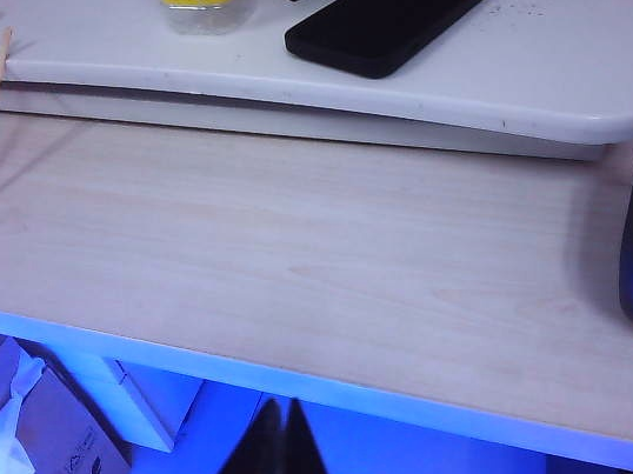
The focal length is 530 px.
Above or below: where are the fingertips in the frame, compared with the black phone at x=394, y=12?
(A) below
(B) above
(A)
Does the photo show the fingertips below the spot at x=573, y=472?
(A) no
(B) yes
(A)
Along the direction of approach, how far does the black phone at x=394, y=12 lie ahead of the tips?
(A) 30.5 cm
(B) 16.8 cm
(A)
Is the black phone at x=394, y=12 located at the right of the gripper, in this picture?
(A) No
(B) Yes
(B)
